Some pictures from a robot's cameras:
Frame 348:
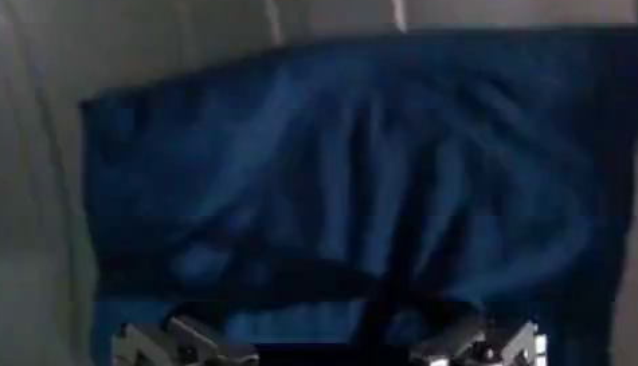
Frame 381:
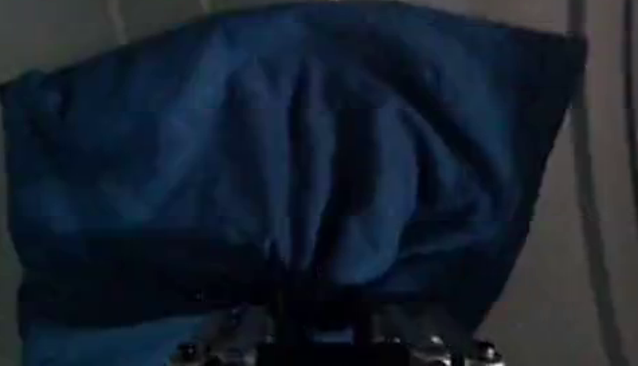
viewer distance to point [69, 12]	17 cm
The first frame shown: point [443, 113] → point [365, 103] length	4 cm
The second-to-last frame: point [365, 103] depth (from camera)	24 cm
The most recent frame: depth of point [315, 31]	16 cm
